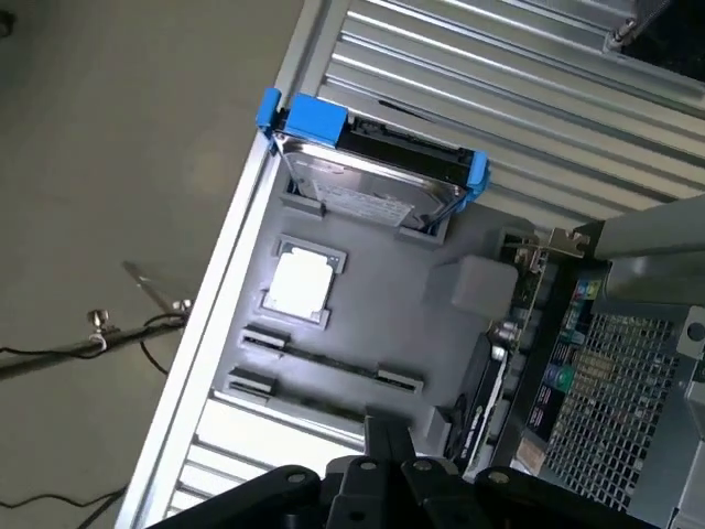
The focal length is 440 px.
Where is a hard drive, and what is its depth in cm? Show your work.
Position in the image: (372, 173)
Opposite edges: (269, 137), (466, 202)
Apparent size = √((466 − 269)² + (202 − 137)²) = 207 px
Physical size ≈ 10.6 cm
Distance = focal length × physical size ÷ apparent size = 440 × 10.6 ÷ 207 = 22.5 cm
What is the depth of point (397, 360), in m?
0.347
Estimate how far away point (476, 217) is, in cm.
35.5
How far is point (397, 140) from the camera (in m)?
0.206
